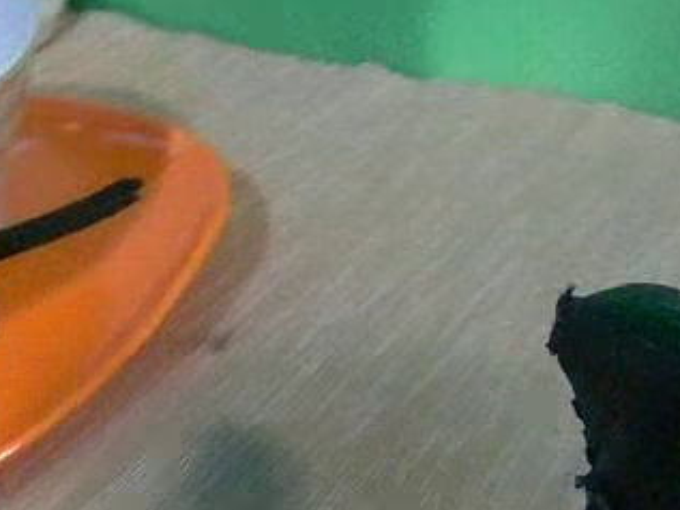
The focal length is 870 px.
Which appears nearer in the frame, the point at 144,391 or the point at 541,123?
the point at 144,391

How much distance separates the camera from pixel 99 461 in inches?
7.52

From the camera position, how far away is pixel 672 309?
89mm

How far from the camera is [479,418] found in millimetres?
200

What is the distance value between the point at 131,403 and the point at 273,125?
0.136m

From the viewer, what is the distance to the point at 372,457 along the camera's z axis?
0.192 metres

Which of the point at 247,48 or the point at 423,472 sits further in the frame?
the point at 247,48

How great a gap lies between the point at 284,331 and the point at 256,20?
0.557 feet

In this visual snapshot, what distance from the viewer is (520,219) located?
260 millimetres

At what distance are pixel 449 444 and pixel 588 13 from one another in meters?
0.151

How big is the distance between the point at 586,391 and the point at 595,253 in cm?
15.4

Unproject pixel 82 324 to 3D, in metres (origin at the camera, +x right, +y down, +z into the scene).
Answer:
(-0.065, 0.018, 0.212)

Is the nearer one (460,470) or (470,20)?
(460,470)

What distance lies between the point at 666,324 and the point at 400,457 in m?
0.112

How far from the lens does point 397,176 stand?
0.922 feet

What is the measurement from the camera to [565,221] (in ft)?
0.848

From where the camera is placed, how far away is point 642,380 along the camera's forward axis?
89 mm

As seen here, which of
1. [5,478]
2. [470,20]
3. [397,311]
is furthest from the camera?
[470,20]

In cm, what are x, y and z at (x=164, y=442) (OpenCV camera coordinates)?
(-4.0, 4.3, 19.6)

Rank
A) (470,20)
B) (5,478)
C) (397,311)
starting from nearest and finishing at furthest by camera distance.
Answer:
(5,478) < (397,311) < (470,20)

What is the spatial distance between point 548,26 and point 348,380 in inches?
5.60

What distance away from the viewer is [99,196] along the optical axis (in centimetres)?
25.6

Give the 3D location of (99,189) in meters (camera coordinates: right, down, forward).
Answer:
(-0.074, -0.020, 0.260)
